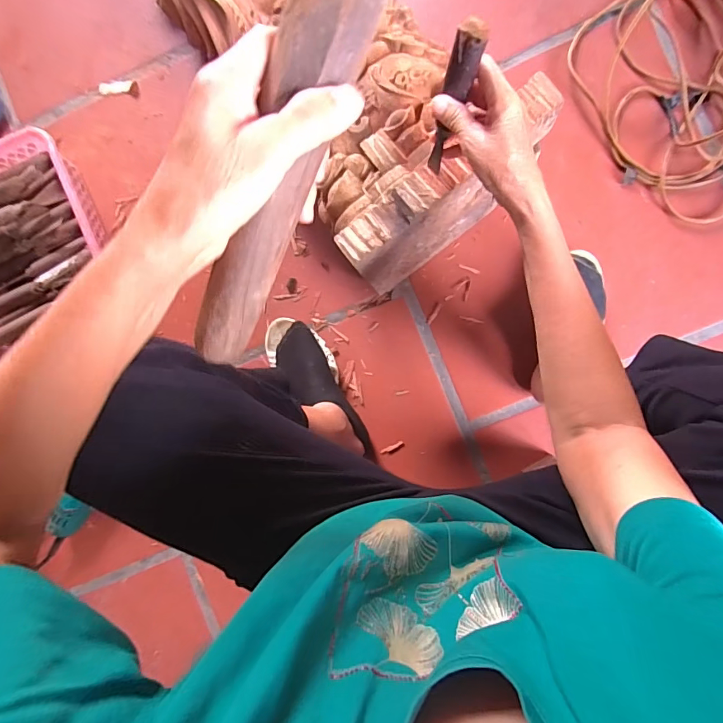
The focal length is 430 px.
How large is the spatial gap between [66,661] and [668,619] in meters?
0.286

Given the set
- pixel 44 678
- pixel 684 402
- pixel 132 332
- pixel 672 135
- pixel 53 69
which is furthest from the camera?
pixel 53 69

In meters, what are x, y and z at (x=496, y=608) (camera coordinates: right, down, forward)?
(0.085, 0.152, 0.258)

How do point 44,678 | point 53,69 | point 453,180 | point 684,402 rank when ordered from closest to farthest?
point 44,678 → point 684,402 → point 453,180 → point 53,69

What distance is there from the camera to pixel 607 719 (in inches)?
7.15

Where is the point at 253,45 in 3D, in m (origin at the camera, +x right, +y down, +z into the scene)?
(-0.054, -0.163, 0.225)

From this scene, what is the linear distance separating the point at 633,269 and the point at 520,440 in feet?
1.035

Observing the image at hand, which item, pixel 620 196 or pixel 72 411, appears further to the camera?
pixel 620 196

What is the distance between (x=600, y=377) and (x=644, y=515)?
0.402 ft

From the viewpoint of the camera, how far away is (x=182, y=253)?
0.748 feet

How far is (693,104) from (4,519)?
35.20 inches

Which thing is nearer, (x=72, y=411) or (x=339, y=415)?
(x=72, y=411)

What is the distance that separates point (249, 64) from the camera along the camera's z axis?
0.733 ft

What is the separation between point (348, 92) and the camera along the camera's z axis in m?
0.215

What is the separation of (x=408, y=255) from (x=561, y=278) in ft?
0.853

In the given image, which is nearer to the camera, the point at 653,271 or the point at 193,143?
the point at 193,143

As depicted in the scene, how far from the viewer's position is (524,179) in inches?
13.88

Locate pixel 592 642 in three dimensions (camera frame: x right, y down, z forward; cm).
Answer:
(11.9, 14.2, 20.8)

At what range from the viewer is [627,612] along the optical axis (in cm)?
21.3

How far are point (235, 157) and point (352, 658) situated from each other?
269 mm

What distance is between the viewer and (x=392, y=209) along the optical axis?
477mm

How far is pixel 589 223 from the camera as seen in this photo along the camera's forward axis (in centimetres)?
62.7

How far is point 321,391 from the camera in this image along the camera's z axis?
2.078 ft
